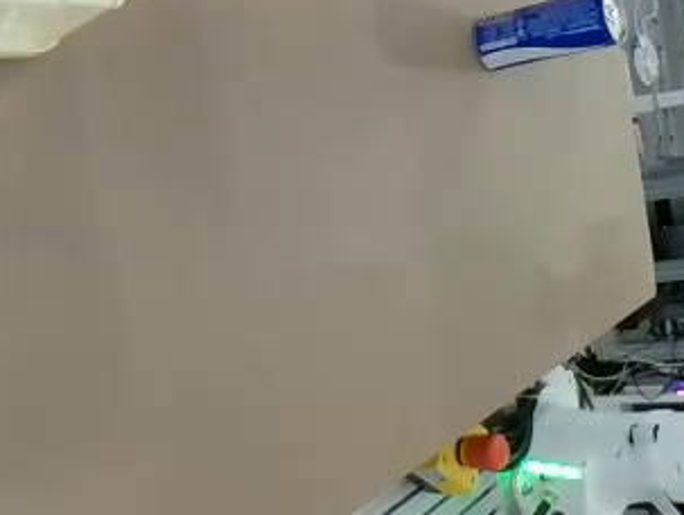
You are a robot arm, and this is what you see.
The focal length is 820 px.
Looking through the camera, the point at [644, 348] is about 259.4 centimetres away.
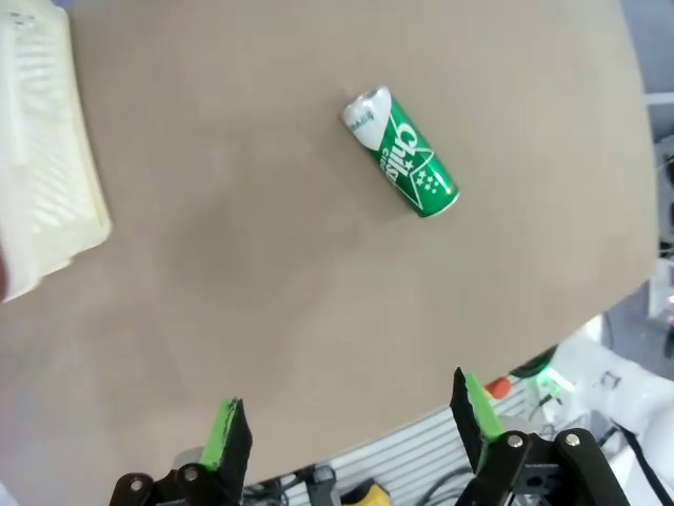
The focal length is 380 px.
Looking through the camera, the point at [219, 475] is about 9.4 centimetres away.
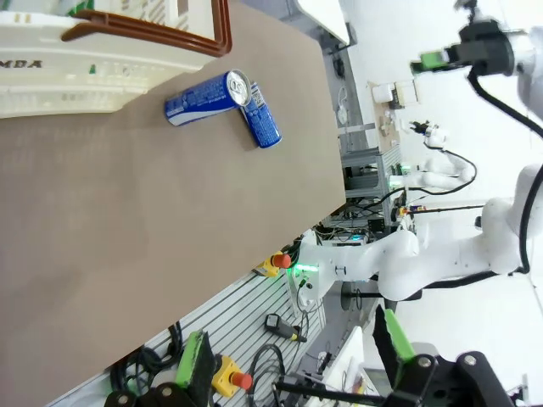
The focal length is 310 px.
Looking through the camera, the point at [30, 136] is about 28.2 centimetres away.
